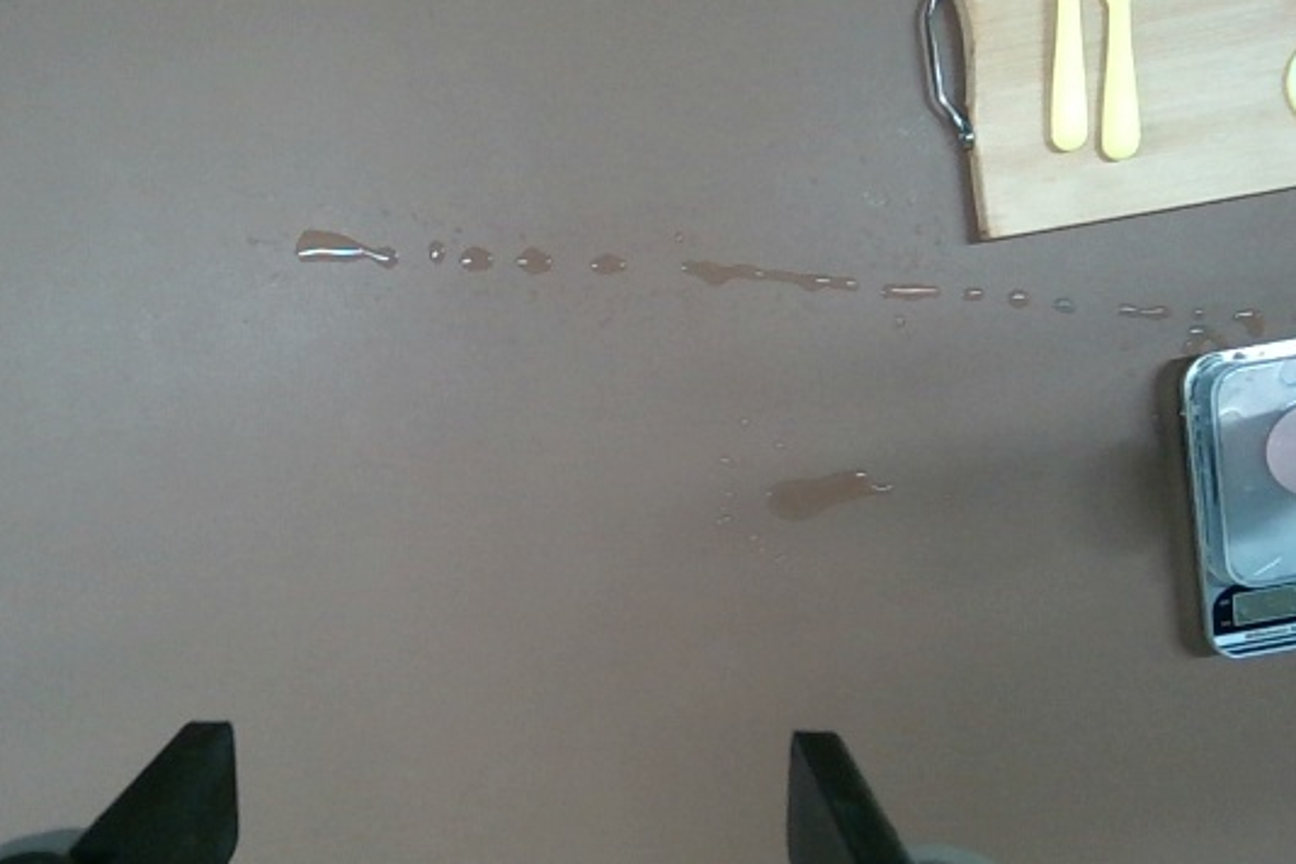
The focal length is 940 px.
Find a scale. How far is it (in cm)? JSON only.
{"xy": [1270, 544], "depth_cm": 58.8}
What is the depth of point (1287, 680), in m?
0.635
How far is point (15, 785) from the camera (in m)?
0.630
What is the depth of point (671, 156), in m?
0.589
